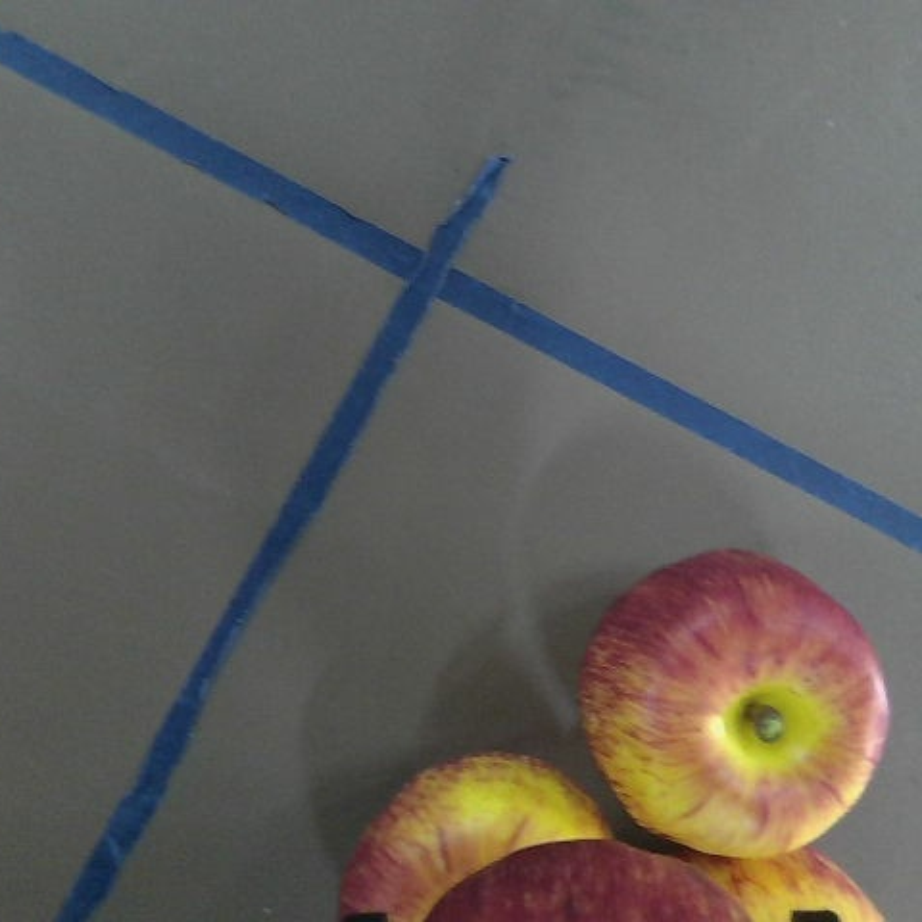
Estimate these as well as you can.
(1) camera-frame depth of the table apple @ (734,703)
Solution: 20.0 cm or so.
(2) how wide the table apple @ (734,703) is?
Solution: Just about 6.8 cm.
